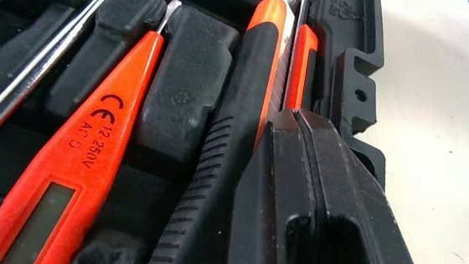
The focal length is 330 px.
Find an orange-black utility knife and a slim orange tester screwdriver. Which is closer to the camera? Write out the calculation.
Orange-black utility knife: at (266, 74), depth ≈ 10.5 cm
Slim orange tester screwdriver: at (79, 149), depth ≈ 7.7 cm
Comparison: 7.7 < 10.5
Answer: slim orange tester screwdriver
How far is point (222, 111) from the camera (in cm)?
9.6
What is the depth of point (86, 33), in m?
0.095
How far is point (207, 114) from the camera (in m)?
0.095
